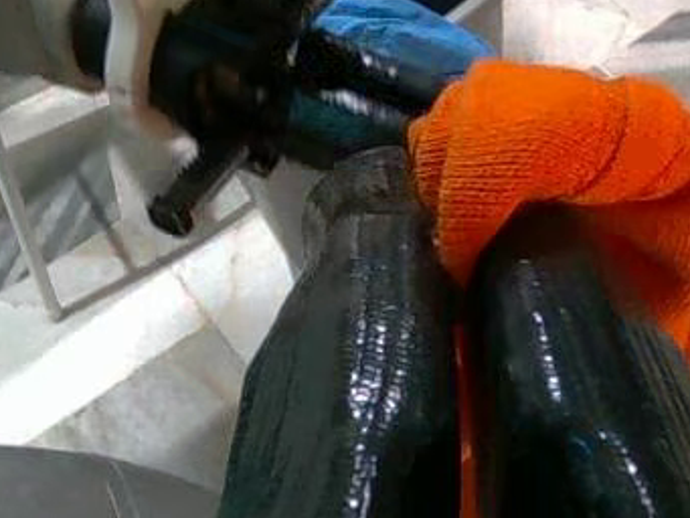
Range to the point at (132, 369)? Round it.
1.2 m
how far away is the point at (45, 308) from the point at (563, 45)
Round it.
1.0 m
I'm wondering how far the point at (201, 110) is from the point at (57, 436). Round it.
1.0 m
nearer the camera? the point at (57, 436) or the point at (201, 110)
the point at (201, 110)
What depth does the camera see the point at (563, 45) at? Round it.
1.4 m
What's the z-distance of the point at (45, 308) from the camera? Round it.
1.3 m
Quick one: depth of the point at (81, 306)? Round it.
1.3 m
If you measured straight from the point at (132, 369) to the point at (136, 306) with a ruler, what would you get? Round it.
0.1 m
